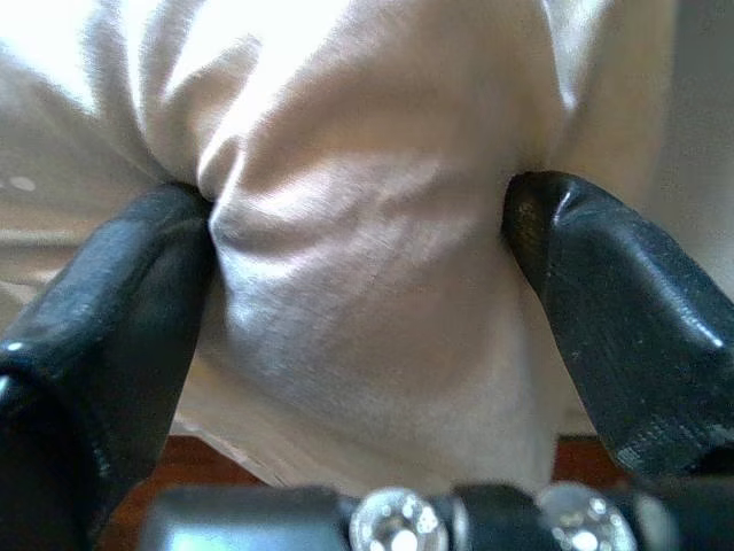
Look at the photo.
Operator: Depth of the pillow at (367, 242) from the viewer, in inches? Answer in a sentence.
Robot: The pillow at (367, 242) has a depth from the camera of 2.8 inches.
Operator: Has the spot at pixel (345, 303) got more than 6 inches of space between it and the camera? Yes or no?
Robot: No.
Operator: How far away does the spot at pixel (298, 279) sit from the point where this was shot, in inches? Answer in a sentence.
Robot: The estimated depth of the spot at pixel (298, 279) from the camera is 2.9 inches.
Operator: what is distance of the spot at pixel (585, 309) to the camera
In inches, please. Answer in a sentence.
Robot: The estimated depth of the spot at pixel (585, 309) from the camera is 2.8 inches.
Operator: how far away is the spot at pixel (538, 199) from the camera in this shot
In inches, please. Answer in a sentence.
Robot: By my estimate, the spot at pixel (538, 199) is 3.2 inches from the camera.
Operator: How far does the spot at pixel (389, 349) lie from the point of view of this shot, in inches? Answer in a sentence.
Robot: From the lens, the spot at pixel (389, 349) is about 3.2 inches away.
